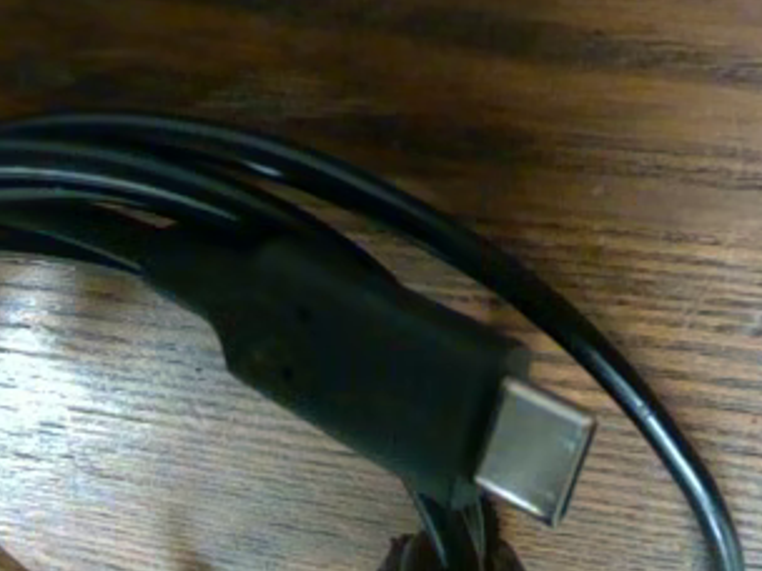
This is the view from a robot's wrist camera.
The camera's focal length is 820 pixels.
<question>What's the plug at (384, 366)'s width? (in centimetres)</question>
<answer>Roughly 1.6 cm.</answer>
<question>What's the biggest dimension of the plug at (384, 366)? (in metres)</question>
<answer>Roughly 0.047 m.</answer>
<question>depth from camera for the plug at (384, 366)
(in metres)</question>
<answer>Roughly 0.074 m.</answer>
